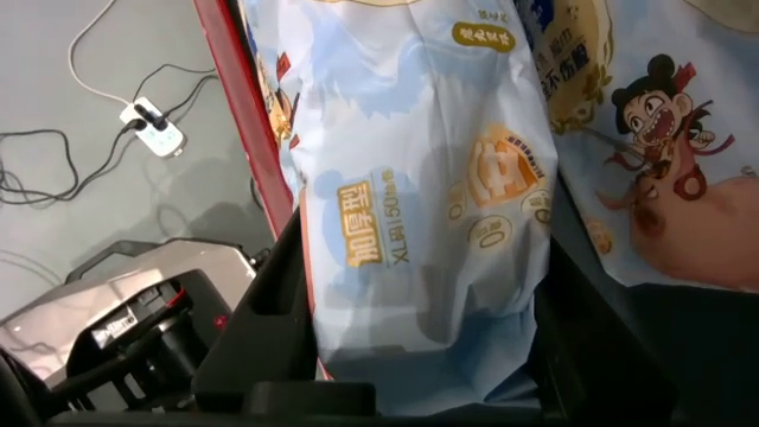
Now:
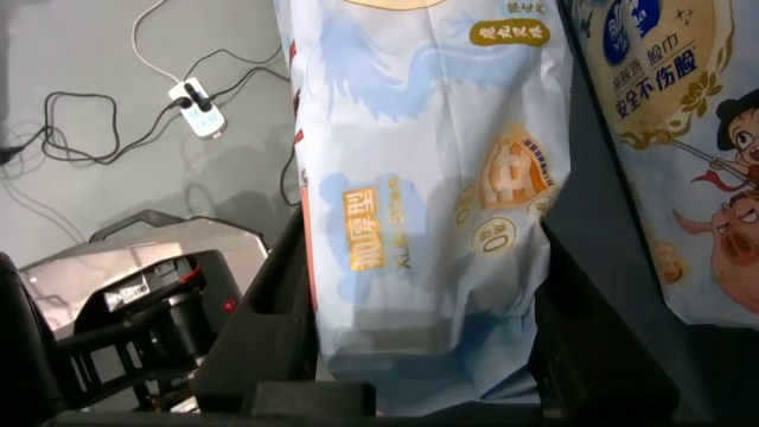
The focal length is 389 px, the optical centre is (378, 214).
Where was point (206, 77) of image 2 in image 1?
[156, 95]
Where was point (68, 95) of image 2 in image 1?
[13, 135]
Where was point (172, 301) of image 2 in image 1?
[162, 327]
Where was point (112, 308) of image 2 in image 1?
[102, 345]
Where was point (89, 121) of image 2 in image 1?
[41, 159]
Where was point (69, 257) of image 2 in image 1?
[48, 302]
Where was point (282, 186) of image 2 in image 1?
[254, 193]
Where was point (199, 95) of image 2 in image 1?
[152, 114]
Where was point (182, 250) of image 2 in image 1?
[162, 276]
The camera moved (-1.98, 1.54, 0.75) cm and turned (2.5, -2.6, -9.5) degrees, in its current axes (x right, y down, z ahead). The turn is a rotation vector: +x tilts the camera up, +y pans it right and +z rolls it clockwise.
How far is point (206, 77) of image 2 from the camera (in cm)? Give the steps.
Same point in image 1: (156, 95)
Lens distortion: small
With the camera's turn undone = (156, 95) rotated by (-2.5, 2.6, 9.5) degrees = (202, 84)
Disparity in y = 84 − 77 = 7 px, too small to triangulate
Estimated depth ≈ 124.3 cm
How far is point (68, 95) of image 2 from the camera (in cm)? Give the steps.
Same point in image 1: (13, 135)
Lens distortion: small
With the camera's turn undone = (13, 135) rotated by (-2.5, 2.6, 9.5) degrees = (64, 101)
Disparity in y = 101 − 95 = 6 px, too small to triangulate
Estimated depth ≈ 122.1 cm
